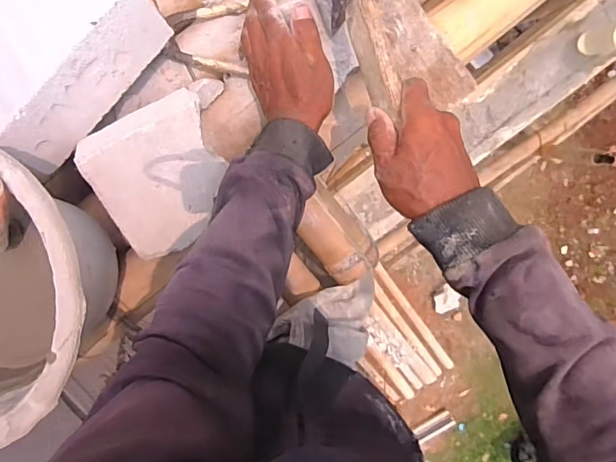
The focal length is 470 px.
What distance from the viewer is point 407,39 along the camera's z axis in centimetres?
47.7

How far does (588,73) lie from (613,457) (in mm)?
1204

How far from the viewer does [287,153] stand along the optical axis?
422mm

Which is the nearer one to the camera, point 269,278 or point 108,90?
point 269,278

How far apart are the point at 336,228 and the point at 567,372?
32.5 cm

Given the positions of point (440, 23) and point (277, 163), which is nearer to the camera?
point (277, 163)

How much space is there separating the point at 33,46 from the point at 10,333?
11.54 inches

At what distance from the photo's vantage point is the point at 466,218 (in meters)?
0.347

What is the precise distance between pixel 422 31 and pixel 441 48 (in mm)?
26

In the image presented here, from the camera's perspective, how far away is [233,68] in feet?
1.624

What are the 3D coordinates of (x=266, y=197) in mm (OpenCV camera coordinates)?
(-38, -30, 403)

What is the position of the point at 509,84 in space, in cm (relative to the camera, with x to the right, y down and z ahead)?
(50.7, -38.0, 124.8)

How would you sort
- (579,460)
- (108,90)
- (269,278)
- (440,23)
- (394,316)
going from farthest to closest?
(394,316), (440,23), (108,90), (269,278), (579,460)

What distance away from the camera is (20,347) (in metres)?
0.464

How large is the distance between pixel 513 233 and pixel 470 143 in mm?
1006

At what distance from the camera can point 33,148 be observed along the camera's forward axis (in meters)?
0.417

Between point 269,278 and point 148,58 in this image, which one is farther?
point 148,58

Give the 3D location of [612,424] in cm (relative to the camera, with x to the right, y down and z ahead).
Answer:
(18.2, 11.7, 31.6)

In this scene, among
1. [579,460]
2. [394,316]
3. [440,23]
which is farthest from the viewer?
[394,316]

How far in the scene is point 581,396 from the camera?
0.325 metres

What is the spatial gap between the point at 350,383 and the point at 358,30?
1.126 feet

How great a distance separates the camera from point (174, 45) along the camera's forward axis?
495 mm

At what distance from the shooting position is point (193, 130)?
1.380ft
